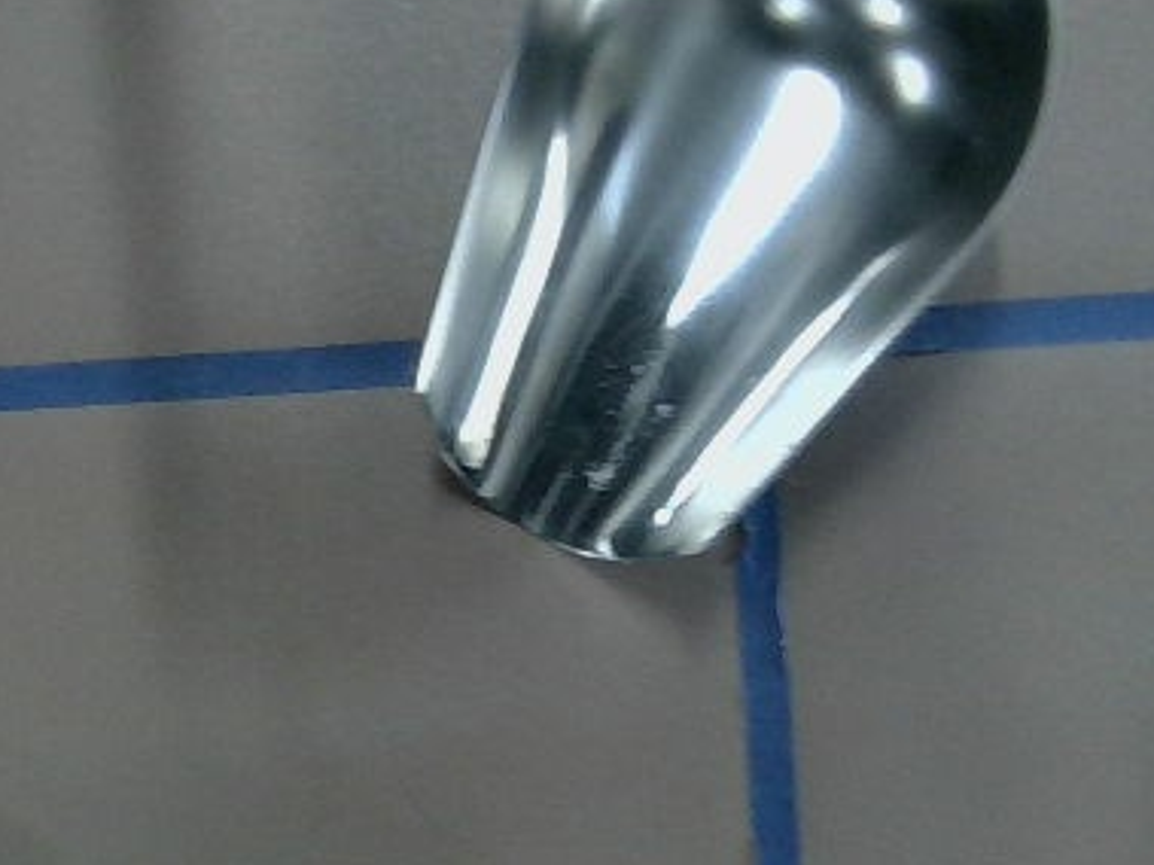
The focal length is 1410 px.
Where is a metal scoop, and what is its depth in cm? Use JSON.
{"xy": [765, 114], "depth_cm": 28.3}
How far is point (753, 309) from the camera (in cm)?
28.3
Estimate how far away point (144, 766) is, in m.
0.312
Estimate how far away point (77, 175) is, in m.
0.316
